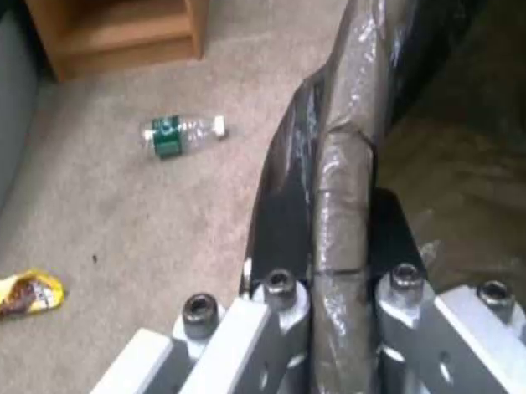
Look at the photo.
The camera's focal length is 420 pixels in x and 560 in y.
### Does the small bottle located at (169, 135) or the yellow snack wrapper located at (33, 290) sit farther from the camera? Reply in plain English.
Between the small bottle located at (169, 135) and the yellow snack wrapper located at (33, 290), the object deeper in the scene is the small bottle.

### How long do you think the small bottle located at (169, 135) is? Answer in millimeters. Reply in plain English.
The length of the small bottle located at (169, 135) is about 168 millimetres.

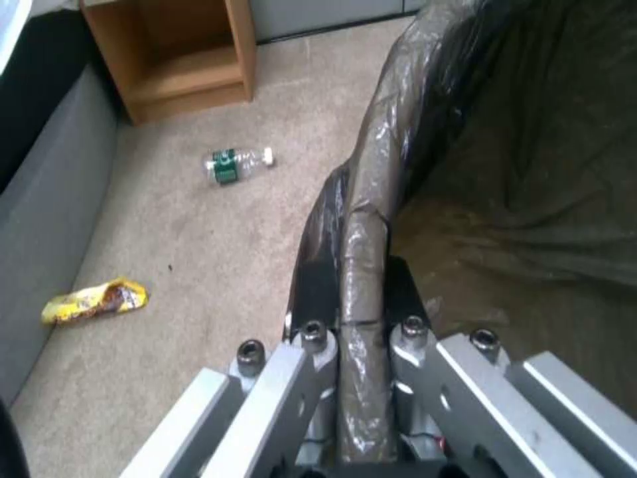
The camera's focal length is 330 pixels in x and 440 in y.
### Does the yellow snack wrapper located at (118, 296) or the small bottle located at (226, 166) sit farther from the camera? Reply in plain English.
Between the yellow snack wrapper located at (118, 296) and the small bottle located at (226, 166), the object deeper in the scene is the small bottle.

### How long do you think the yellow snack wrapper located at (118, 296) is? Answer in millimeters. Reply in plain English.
The length of the yellow snack wrapper located at (118, 296) is about 198 millimetres.

